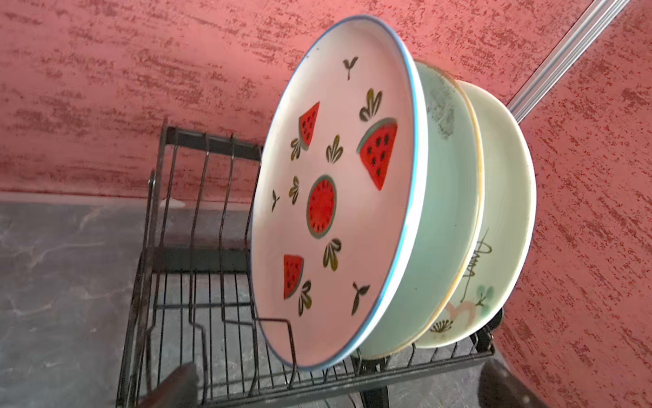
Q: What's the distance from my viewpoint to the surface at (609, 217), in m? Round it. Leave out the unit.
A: 0.53
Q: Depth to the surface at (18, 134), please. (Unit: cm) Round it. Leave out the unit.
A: 39
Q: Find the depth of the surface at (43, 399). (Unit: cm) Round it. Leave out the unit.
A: 32
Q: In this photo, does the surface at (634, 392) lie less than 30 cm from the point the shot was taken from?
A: no
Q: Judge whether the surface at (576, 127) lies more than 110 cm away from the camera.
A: no
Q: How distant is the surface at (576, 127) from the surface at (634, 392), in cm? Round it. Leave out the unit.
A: 44
